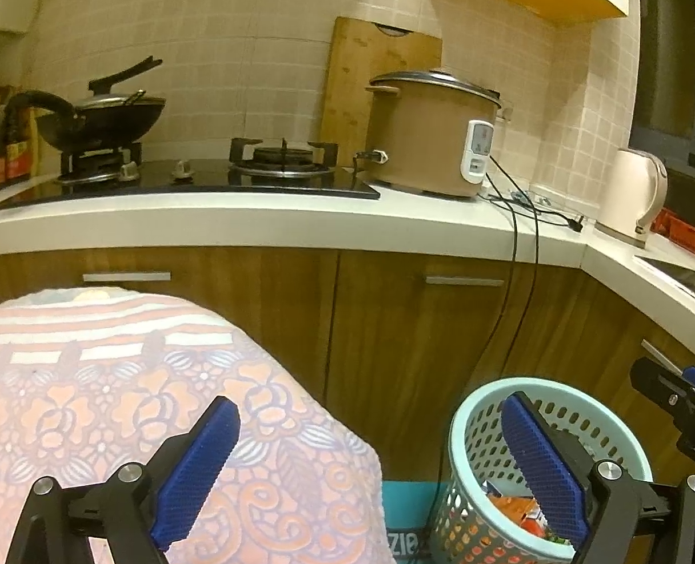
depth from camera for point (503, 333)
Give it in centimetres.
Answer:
59.2
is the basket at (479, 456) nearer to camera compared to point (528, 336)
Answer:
yes
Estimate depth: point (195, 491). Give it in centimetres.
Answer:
7.2
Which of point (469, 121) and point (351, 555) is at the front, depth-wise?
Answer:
point (351, 555)
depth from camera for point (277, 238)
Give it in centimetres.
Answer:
42.9
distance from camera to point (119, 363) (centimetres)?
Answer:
27.9
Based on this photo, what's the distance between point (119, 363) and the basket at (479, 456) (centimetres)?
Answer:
47.9
